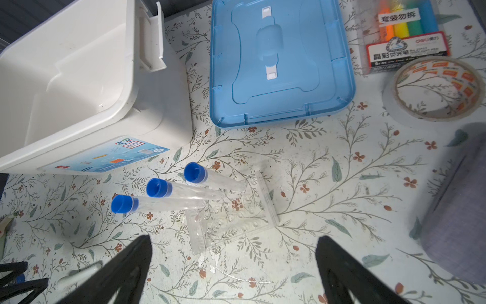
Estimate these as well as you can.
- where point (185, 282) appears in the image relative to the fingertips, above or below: below
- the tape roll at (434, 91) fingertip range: 13.3 inches
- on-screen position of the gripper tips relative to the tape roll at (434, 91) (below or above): below
